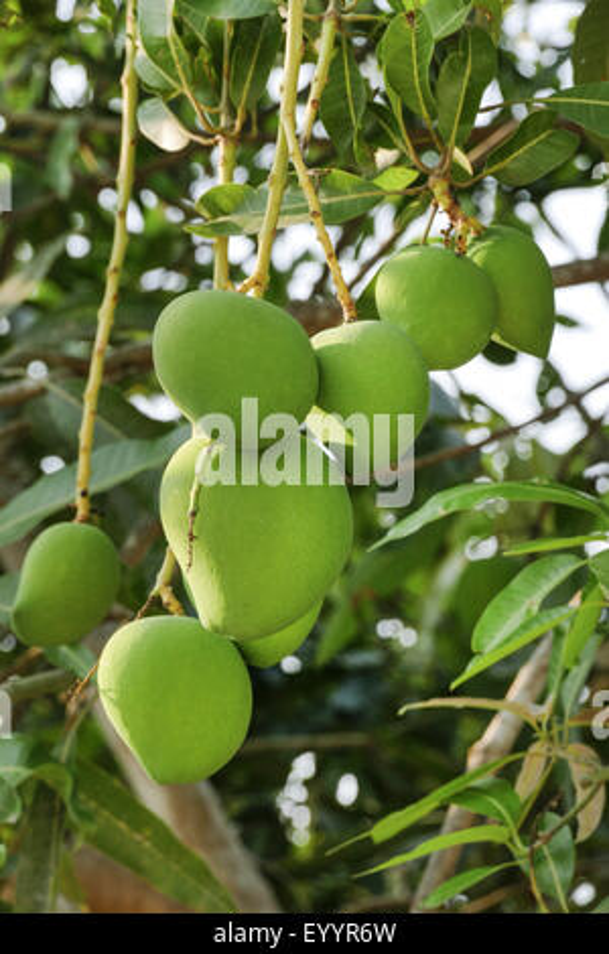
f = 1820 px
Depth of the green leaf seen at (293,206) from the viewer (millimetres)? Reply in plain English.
Relative to the camera, the green leaf seen at (293,206) sits at a depth of 926 mm.
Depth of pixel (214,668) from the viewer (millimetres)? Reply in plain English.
Relative to the camera, pixel (214,668) sits at a depth of 826 mm.
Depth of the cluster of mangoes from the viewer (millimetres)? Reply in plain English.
Relative to the camera, the cluster of mangoes sits at a depth of 773 mm.
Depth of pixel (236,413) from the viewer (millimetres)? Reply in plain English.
Relative to the camera, pixel (236,413) sits at a depth of 775 mm.
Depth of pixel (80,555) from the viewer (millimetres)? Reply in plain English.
Relative to the camera, pixel (80,555) sits at a depth of 1063 mm.
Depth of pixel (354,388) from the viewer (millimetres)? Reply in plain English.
Relative to the camera, pixel (354,388) sits at a depth of 801 mm.
